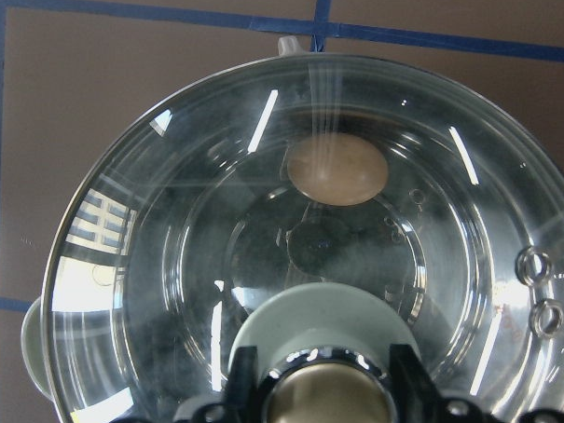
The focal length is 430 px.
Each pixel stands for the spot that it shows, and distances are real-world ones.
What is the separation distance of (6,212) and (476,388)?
359 millimetres

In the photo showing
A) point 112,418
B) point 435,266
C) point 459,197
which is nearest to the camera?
point 112,418

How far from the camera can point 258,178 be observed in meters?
0.265

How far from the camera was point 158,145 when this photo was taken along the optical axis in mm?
199

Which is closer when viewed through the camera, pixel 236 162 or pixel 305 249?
pixel 236 162

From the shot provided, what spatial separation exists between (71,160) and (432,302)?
0.283 m

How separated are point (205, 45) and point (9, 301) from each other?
25.9 cm

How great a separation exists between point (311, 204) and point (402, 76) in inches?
4.28

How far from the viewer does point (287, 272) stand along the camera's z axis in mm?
289

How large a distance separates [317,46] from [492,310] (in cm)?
20.9

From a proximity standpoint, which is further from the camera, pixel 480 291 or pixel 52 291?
pixel 480 291

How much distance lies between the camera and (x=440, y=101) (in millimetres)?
192

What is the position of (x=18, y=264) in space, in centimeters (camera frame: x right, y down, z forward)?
(-21.2, 4.2, 35.1)

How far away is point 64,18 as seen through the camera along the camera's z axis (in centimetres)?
32.3

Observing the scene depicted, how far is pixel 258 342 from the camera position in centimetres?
15.3

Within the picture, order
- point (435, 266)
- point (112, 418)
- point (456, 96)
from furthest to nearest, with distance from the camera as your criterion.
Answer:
point (435, 266), point (112, 418), point (456, 96)

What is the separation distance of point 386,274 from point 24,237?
0.282m

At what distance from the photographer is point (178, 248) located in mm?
260

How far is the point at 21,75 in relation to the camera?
332mm

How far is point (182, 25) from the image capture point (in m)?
0.315

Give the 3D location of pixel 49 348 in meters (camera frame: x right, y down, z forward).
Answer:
(-0.103, 0.061, 0.193)

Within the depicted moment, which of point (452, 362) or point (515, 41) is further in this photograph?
point (515, 41)

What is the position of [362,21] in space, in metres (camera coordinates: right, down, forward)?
(0.057, -0.135, 0.303)
